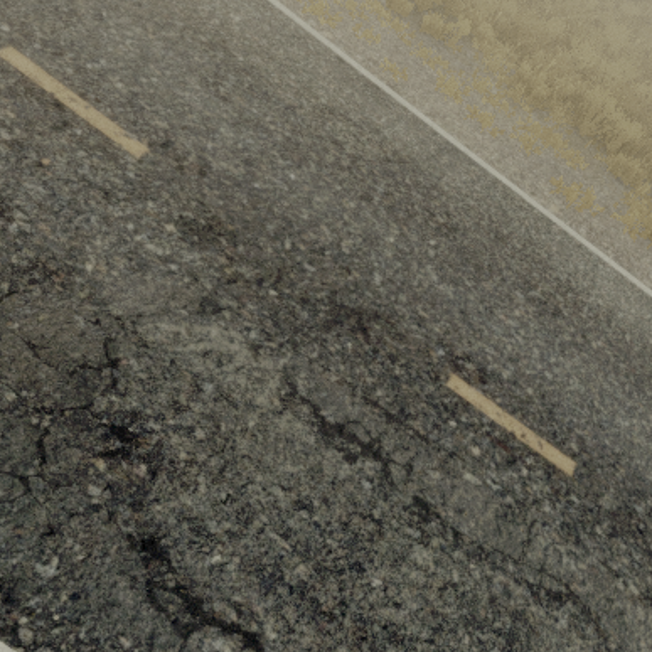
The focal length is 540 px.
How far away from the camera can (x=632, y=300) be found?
23.2ft

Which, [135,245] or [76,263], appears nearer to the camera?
[76,263]

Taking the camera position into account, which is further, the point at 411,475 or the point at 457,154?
the point at 457,154

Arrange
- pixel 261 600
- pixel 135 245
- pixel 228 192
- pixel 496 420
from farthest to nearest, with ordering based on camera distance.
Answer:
pixel 228 192 → pixel 496 420 → pixel 135 245 → pixel 261 600

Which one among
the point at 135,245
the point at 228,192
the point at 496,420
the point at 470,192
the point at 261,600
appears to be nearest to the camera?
the point at 261,600

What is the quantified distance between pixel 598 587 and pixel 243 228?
14.8 ft

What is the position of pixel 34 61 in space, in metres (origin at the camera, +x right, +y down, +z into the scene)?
(-2.62, -2.33, 5.32)

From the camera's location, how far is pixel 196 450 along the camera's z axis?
152 inches

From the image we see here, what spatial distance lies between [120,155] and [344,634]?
4.40 metres

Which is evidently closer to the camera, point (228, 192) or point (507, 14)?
point (228, 192)

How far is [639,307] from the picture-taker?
7042 mm

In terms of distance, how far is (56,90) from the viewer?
5.22 meters

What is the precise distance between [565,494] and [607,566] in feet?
2.35

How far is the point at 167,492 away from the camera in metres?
3.65

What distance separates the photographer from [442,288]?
18.7ft

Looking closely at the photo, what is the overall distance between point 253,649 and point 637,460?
171 inches

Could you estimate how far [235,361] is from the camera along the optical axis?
436cm

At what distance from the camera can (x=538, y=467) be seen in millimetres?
4857

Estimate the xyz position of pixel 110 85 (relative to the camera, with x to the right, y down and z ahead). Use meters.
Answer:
(-2.03, -2.22, 5.52)

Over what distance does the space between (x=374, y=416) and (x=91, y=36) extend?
4667mm

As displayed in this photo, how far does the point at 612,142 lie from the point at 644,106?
7.20 ft

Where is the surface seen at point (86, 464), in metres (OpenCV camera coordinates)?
(-1.60, 0.95, 3.58)

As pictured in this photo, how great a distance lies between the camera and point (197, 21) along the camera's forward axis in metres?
6.66
